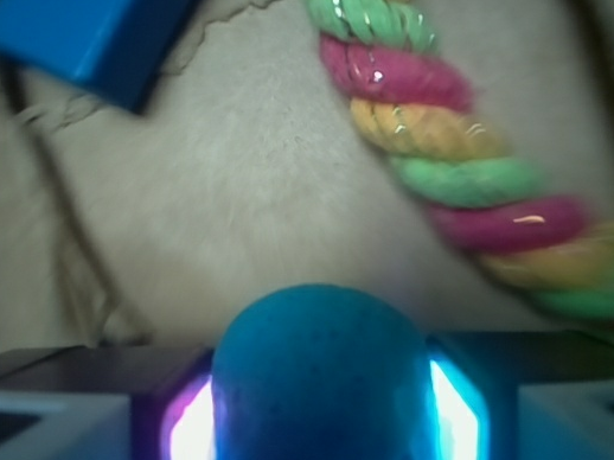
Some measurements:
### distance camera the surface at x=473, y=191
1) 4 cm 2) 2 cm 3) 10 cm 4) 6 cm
4)

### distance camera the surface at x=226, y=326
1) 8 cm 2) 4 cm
1)

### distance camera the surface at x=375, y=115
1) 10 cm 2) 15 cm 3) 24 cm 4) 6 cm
4)

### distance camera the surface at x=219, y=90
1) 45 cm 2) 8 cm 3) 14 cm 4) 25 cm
2)

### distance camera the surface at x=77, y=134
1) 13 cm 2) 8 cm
2)

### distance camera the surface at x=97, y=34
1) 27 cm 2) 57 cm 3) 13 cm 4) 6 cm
4)

